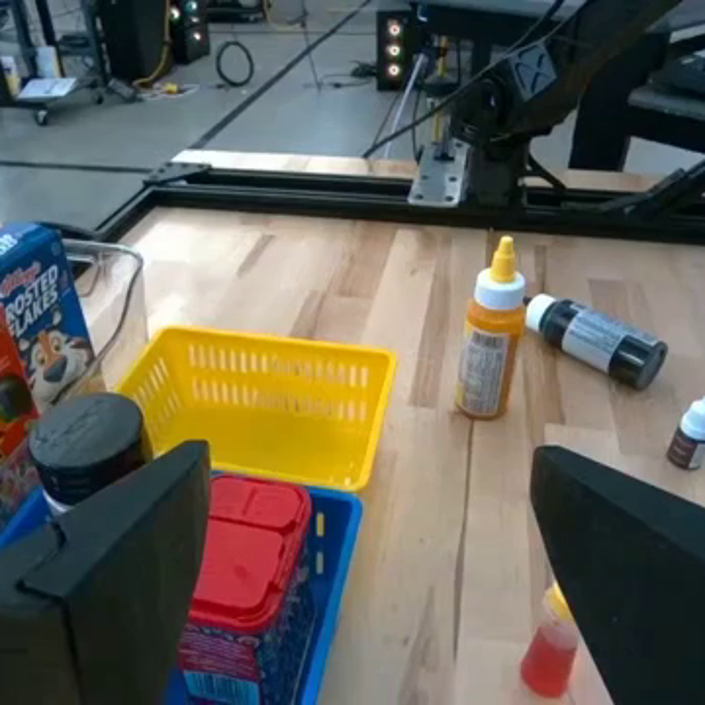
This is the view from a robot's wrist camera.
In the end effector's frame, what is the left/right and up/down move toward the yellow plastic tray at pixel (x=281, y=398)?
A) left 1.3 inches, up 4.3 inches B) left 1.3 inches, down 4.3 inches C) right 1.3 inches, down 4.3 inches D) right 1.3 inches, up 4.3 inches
B
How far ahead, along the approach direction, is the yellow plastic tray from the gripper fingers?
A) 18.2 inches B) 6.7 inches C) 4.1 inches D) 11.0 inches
D
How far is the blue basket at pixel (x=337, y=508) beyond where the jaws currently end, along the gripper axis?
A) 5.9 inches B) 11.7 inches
A
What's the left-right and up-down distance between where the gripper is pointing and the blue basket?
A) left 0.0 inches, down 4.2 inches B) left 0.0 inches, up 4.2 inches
A
